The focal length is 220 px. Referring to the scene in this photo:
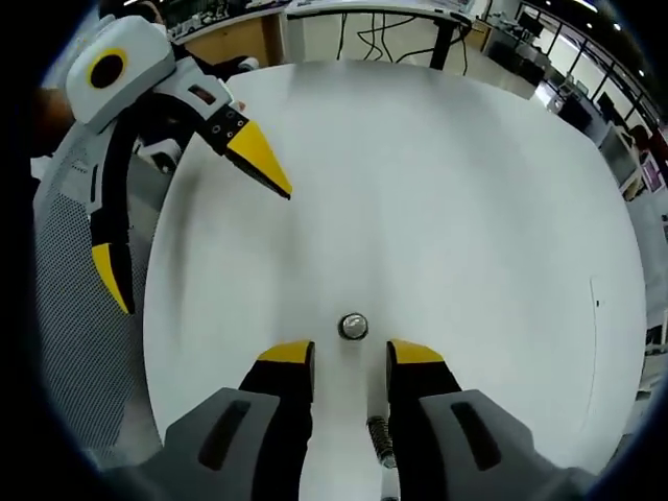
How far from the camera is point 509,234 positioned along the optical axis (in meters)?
0.18

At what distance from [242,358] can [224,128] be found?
0.16 m

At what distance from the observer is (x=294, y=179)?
20.1cm

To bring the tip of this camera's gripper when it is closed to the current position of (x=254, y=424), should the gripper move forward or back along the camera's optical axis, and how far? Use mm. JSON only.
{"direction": "back", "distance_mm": 81}

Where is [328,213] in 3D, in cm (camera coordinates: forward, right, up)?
(18.8, -1.3, 2.9)

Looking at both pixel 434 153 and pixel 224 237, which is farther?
pixel 434 153

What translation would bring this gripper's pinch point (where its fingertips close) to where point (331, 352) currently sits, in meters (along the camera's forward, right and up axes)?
(0.022, -0.013, -0.014)

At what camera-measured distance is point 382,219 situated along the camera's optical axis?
18.6 centimetres

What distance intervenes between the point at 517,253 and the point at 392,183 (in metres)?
0.15

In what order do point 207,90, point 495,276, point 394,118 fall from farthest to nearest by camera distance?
point 394,118 > point 495,276 > point 207,90

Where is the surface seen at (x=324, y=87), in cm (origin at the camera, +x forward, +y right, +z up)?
(26.6, -2.8, 23.7)

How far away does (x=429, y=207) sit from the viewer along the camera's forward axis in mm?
192

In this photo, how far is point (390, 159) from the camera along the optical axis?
0.21m

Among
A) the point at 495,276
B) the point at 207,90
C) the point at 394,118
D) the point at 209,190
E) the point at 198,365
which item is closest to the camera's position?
the point at 207,90

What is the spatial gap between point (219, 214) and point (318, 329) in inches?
5.50

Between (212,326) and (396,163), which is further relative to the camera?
(396,163)

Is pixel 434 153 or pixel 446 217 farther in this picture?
pixel 434 153

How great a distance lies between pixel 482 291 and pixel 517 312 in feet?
0.16

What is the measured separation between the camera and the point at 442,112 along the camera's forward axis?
252mm

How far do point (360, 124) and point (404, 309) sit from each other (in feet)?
0.67

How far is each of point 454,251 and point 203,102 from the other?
0.22 metres

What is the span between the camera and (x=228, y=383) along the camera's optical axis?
0.442 ft

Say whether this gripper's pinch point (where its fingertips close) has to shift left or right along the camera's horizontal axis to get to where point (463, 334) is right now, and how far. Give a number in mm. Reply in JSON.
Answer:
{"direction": "right", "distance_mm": 94}

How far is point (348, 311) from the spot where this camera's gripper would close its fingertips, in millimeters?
37

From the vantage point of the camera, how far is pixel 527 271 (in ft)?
0.56

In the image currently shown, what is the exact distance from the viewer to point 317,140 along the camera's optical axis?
0.723ft

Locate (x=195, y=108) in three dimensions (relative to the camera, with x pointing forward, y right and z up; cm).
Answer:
(9.4, -9.1, 8.6)
